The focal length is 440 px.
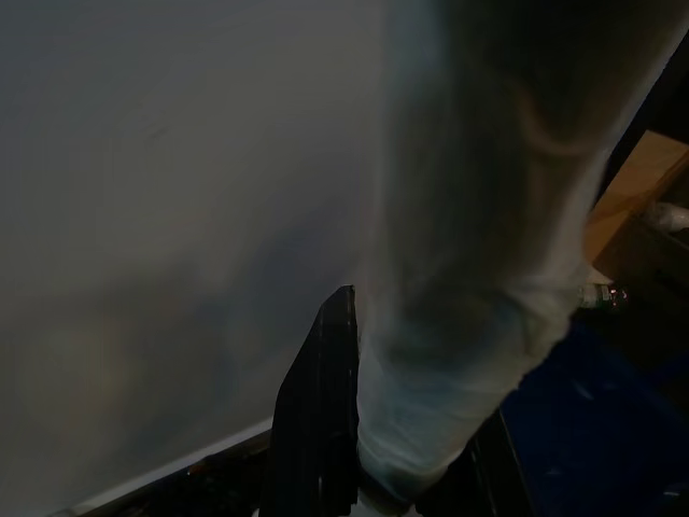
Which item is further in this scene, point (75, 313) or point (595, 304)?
point (595, 304)

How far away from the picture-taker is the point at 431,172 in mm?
52

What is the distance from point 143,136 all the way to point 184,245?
0.305ft

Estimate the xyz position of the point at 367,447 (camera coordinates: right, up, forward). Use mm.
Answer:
(3, -27, 63)

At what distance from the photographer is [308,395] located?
0.231ft

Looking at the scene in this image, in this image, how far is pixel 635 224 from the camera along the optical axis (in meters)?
0.875

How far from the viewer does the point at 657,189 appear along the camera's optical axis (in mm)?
872

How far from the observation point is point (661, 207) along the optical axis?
0.877m

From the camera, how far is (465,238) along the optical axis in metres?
0.052

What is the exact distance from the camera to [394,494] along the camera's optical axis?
0.217ft

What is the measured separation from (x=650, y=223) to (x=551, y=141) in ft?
3.287

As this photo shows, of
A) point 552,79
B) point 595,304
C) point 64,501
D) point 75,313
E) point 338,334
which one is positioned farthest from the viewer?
point 595,304

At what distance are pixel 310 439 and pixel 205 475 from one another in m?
0.636

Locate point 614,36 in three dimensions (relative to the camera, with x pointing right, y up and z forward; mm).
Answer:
(25, 20, 40)

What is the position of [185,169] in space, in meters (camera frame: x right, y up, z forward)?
(-0.105, 0.057, 0.291)

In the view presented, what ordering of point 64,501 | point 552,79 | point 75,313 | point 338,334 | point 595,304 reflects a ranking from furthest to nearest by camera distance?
point 595,304, point 64,501, point 75,313, point 338,334, point 552,79

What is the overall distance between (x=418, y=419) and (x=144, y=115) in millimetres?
257

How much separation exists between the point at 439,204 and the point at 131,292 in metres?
0.337

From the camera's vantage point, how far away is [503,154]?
0.154 ft

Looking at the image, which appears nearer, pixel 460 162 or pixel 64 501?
pixel 460 162

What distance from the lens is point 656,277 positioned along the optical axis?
0.866 m

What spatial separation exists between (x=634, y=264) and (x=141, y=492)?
3.159 ft

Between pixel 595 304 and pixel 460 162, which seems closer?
pixel 460 162
